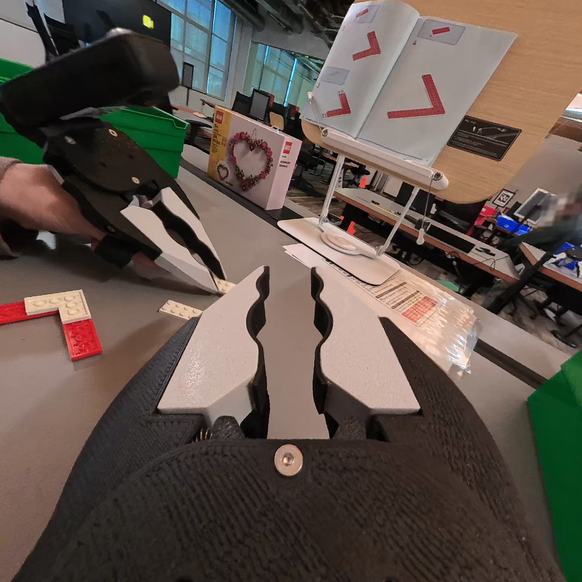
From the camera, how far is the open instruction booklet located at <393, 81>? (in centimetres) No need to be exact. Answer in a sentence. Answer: Looking through the camera, the open instruction booklet located at <393, 81> is about 36 centimetres away.
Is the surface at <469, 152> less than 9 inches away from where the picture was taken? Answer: no
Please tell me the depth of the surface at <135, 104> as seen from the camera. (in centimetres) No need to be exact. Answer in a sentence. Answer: The distance between the lens and the surface at <135, 104> is 16 centimetres.
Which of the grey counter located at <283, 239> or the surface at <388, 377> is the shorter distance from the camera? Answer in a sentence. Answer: The nearer to the camera, of the grey counter located at <283, 239> and the surface at <388, 377>, is the surface at <388, 377>.
